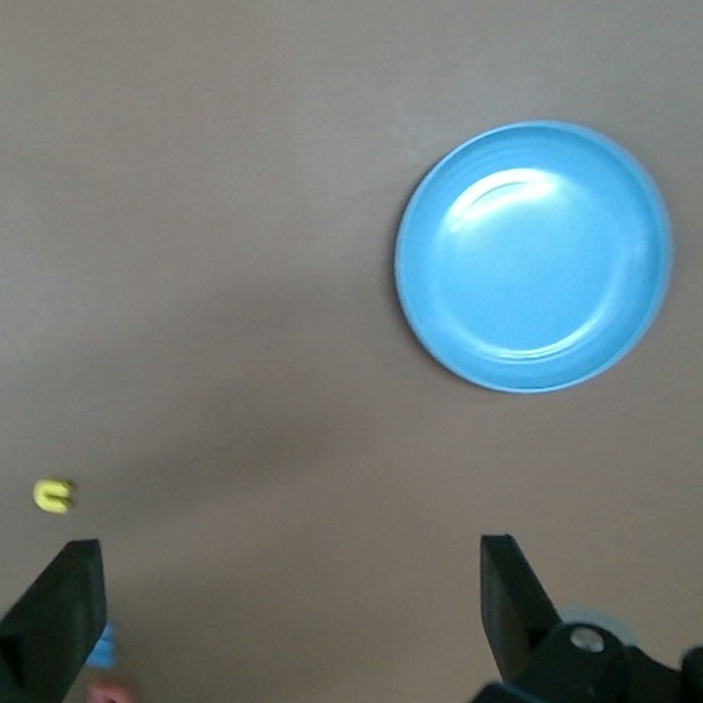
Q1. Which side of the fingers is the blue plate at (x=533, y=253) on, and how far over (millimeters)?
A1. right: 163 mm

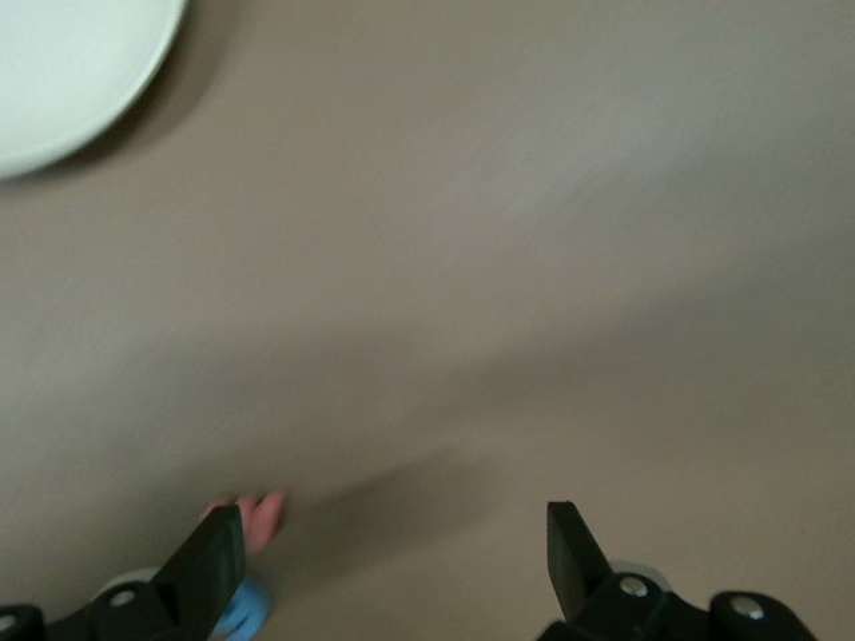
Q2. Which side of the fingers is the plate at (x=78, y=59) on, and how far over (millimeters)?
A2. left: 145 mm

